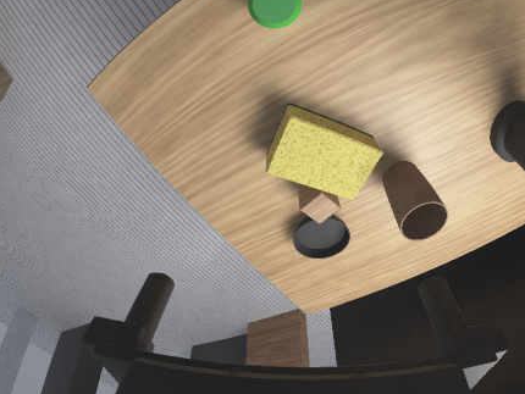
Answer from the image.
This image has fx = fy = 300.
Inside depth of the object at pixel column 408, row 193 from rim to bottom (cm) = 8 centimeters
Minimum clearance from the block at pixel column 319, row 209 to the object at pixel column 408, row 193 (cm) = 6 centimeters
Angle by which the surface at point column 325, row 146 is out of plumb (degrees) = 90 degrees
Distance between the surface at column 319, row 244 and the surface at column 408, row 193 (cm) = 18 centimeters
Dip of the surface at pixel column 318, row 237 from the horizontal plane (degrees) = 0 degrees
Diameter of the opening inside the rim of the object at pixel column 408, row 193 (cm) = 6 centimeters
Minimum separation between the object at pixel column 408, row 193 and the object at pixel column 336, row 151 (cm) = 4 centimeters
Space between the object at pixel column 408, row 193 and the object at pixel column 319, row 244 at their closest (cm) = 7 centimeters
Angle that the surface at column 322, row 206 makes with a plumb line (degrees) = 90 degrees
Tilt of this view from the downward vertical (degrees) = 38 degrees
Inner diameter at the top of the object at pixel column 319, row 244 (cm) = 8 centimeters
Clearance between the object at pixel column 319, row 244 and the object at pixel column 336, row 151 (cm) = 5 centimeters
